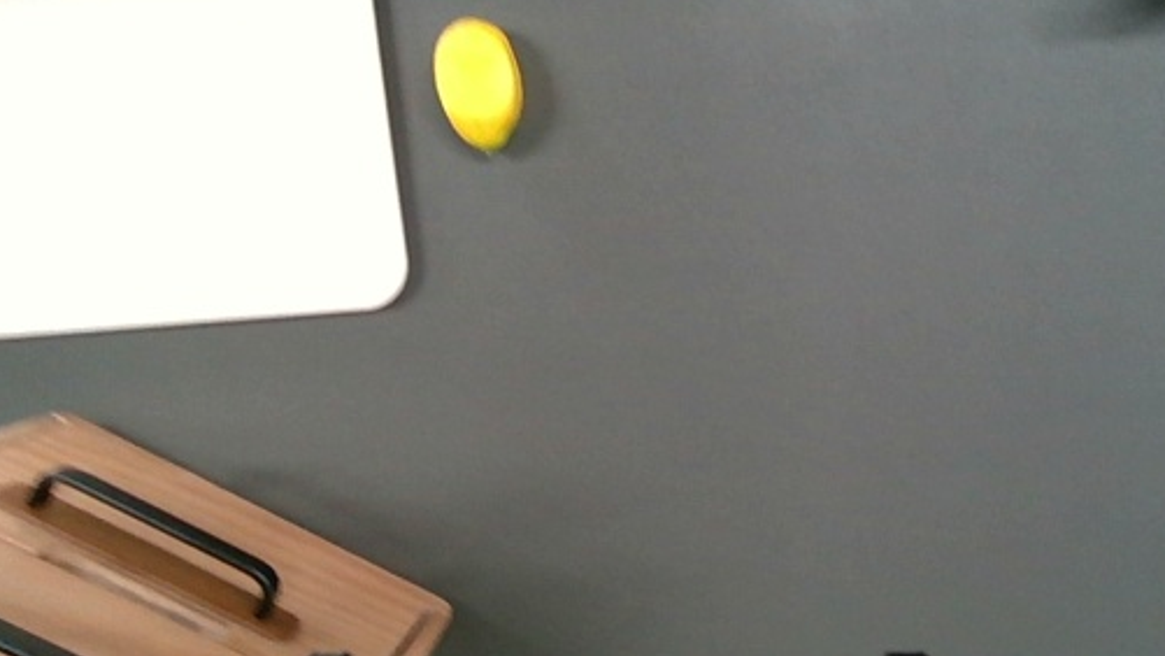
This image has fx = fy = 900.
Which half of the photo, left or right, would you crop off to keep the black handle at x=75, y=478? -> right
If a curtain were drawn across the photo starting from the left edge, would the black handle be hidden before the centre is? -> yes
